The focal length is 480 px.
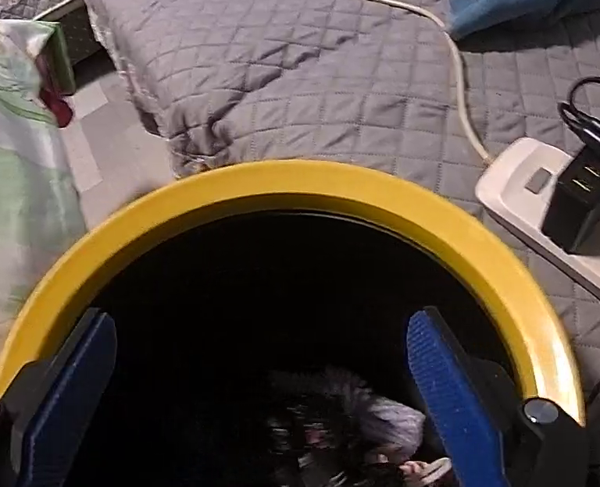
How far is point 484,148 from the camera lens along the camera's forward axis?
0.367m

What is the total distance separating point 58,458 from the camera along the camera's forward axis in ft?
0.237

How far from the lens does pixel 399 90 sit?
42.2 centimetres

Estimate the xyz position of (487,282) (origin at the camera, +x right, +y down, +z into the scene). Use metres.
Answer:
(0.086, 0.020, 0.210)

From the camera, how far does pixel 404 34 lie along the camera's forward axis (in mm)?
485

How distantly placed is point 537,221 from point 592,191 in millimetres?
60

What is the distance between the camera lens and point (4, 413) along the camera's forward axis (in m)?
0.069

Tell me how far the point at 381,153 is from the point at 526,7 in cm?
23.7

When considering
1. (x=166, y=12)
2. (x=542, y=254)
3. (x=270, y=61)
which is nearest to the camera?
(x=542, y=254)

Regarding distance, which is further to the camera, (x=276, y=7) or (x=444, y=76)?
(x=276, y=7)

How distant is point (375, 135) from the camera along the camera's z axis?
0.396 m

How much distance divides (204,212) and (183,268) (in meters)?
0.036

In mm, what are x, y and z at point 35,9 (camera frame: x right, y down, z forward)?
(-725, -630, 1059)

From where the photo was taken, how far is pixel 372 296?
0.271 metres

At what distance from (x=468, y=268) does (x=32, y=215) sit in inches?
12.48

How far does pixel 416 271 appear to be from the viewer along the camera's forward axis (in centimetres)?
24.4

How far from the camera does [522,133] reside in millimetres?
374

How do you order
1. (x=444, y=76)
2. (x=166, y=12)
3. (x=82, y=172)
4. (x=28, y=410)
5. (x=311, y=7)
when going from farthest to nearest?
(x=82, y=172), (x=166, y=12), (x=311, y=7), (x=444, y=76), (x=28, y=410)

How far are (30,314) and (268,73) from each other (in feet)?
1.180

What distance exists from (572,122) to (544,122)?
137mm

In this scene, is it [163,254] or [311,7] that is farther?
[311,7]

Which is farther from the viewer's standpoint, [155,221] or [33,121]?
[33,121]

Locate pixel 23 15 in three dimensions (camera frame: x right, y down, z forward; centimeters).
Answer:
(-76.2, -61.4, 105.5)
